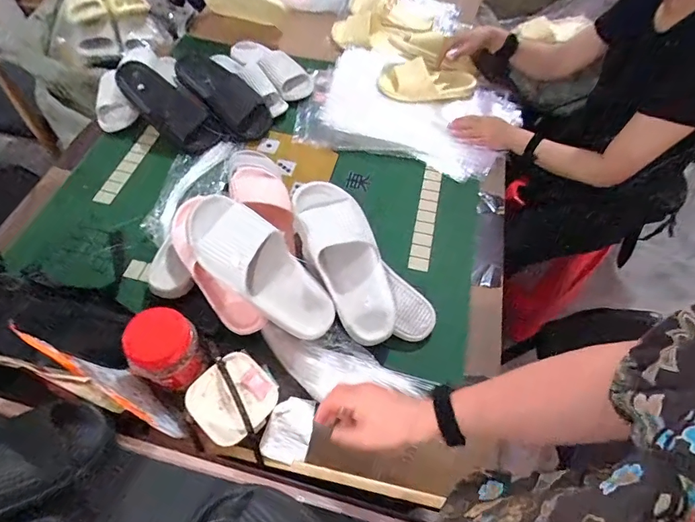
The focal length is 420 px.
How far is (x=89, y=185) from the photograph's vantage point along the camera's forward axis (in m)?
0.876

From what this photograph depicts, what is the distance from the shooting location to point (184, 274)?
0.740 meters

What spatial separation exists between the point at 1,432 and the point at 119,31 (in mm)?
1076

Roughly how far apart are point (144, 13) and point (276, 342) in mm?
1012

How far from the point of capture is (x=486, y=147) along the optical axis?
98.7 centimetres

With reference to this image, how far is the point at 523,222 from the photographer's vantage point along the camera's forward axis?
49.99 inches

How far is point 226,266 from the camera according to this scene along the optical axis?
64.0 centimetres

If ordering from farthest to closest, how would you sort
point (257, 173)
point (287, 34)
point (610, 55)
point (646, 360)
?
point (287, 34)
point (610, 55)
point (257, 173)
point (646, 360)

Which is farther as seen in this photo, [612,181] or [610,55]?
[610,55]

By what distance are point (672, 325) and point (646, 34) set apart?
3.248 ft

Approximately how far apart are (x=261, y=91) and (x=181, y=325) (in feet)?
2.177

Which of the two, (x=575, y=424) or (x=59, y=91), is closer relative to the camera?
(x=575, y=424)

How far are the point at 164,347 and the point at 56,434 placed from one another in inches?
6.02

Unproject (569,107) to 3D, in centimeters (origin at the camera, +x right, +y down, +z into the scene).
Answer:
(64.4, -44.5, 122.2)

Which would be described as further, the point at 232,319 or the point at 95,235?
the point at 95,235

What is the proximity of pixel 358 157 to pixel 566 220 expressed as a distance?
673 millimetres

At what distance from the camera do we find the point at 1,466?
0.477 m

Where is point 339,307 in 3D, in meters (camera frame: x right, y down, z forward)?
(-0.014, 0.075, 0.686)

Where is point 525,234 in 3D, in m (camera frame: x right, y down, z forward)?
(0.556, -0.083, 1.319)

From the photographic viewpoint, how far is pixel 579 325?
3.665 feet

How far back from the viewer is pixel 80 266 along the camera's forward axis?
30.54 inches

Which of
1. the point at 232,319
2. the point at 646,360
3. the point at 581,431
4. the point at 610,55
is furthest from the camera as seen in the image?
the point at 610,55

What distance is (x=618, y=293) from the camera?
158.5 cm
